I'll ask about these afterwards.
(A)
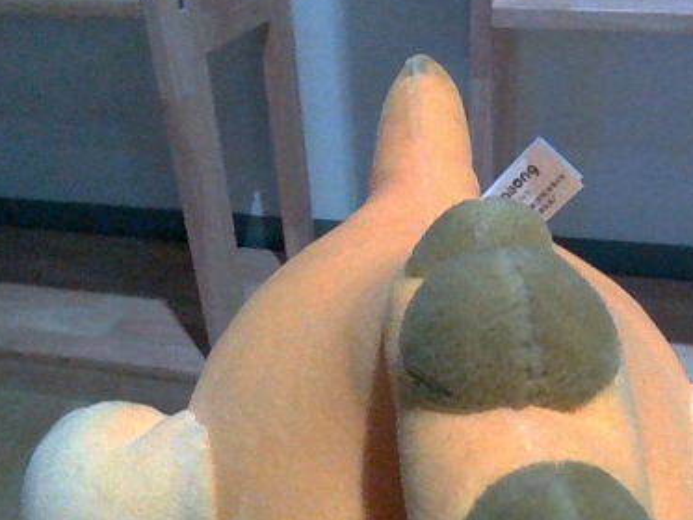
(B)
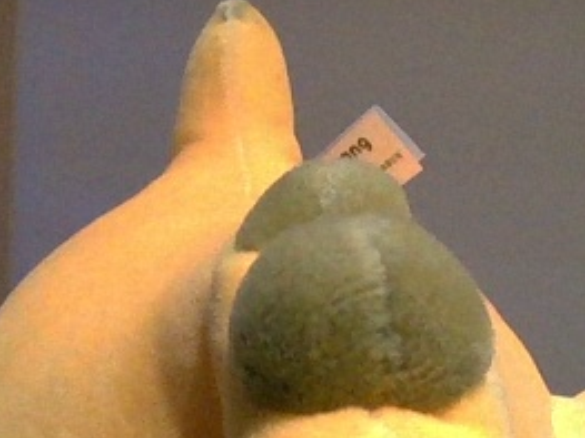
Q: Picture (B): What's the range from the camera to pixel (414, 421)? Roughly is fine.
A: Approximately 71mm.
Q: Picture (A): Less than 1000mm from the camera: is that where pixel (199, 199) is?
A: Yes.
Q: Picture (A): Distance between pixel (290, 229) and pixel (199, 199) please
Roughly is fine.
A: Approximately 337mm.
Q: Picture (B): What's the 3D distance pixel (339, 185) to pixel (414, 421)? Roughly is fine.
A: Approximately 27mm.
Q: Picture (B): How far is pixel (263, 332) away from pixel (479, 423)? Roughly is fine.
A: Approximately 20mm.
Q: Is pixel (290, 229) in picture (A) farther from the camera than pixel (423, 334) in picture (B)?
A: Yes.
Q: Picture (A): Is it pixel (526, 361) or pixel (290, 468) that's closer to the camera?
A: Pixel (526, 361).
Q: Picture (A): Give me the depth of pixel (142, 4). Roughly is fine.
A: Approximately 682mm.
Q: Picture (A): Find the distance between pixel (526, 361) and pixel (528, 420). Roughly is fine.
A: Approximately 6mm.
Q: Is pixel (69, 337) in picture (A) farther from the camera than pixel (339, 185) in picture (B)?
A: Yes.
